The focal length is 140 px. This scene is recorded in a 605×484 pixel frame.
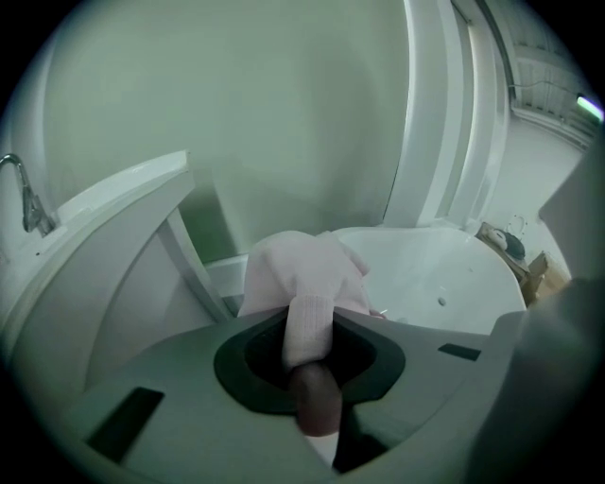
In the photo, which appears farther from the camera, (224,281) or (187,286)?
(224,281)

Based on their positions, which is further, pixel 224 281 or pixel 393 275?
pixel 393 275

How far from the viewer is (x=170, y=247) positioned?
215mm

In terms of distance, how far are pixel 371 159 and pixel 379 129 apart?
0.422 feet

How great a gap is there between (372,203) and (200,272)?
746mm

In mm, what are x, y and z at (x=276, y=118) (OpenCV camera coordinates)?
(-74, -350, 338)

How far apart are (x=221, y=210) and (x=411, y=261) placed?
866 mm

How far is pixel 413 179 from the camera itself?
0.55 meters

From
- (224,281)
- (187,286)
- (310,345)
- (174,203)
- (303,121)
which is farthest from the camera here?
(224,281)

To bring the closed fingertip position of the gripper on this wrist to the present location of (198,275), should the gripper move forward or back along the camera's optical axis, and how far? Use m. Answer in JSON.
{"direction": "forward", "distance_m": 0.182}

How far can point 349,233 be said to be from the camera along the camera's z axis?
391mm

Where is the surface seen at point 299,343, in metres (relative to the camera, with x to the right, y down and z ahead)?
(-0.002, 0.063, 0.075)

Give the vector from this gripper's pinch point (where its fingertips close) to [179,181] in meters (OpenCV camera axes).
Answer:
(-0.237, -0.162, 0.096)

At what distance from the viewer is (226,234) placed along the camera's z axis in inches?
18.68

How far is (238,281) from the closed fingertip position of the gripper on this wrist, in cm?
40.5

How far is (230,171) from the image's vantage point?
37.5cm

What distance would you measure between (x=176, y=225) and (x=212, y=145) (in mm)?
254

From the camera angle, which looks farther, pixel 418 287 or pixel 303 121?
pixel 418 287

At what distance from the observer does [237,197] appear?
16.68 inches

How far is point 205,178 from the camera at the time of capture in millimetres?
356

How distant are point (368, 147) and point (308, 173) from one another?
0.919ft

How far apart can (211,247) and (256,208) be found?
224 mm

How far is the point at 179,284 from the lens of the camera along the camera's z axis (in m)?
0.24

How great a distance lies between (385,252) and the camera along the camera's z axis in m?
0.50

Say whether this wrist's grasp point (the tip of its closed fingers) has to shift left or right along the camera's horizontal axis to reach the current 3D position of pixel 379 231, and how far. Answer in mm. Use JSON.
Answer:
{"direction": "right", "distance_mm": 248}

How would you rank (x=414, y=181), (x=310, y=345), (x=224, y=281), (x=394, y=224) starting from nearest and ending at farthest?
(x=310, y=345)
(x=224, y=281)
(x=414, y=181)
(x=394, y=224)

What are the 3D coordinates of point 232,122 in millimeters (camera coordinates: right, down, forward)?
(-192, -321, 303)
